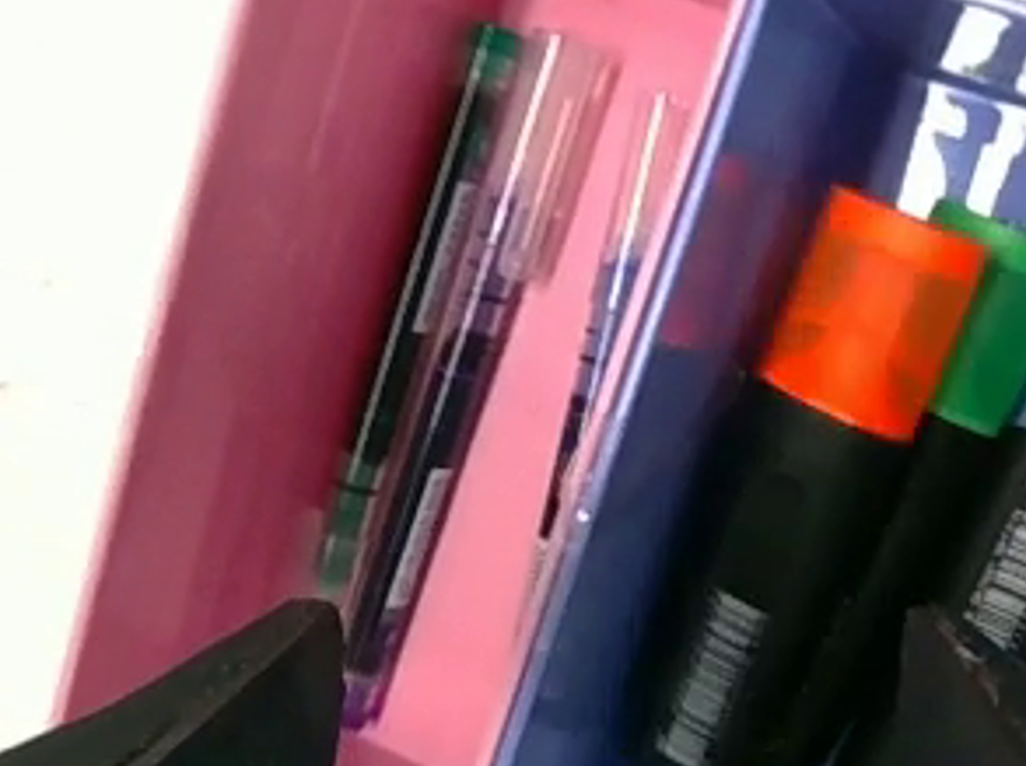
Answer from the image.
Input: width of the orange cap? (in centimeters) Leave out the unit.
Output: 2.7
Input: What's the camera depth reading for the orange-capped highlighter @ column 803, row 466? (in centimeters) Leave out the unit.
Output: 22.2
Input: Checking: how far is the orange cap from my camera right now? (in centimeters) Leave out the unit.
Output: 21.3
